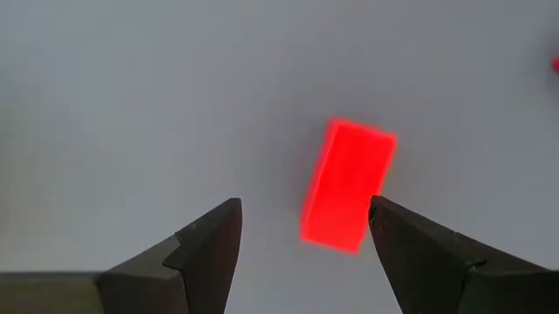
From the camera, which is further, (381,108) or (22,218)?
(22,218)

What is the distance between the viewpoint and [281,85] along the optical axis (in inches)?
6.22

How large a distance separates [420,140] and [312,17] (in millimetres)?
90

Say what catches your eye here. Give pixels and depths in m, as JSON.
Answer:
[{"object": "red brick", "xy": [348, 186], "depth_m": 0.137}]

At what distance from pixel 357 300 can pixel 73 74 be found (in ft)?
0.722

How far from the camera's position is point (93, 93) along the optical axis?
0.165m

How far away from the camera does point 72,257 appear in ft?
0.607

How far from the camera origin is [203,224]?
78 mm

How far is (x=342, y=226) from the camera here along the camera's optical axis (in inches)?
5.58

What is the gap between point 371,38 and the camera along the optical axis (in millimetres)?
151

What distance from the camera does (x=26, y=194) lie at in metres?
0.180

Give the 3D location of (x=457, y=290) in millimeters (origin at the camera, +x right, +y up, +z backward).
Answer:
(37, -27, -59)

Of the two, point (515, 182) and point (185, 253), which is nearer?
point (185, 253)

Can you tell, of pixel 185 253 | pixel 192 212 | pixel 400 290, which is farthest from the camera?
pixel 192 212

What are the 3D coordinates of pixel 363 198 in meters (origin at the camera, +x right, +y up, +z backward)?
(0.040, -0.019, -0.138)

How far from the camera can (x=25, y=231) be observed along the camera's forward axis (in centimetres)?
18.4

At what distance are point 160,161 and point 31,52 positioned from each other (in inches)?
3.83

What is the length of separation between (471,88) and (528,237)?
0.095m
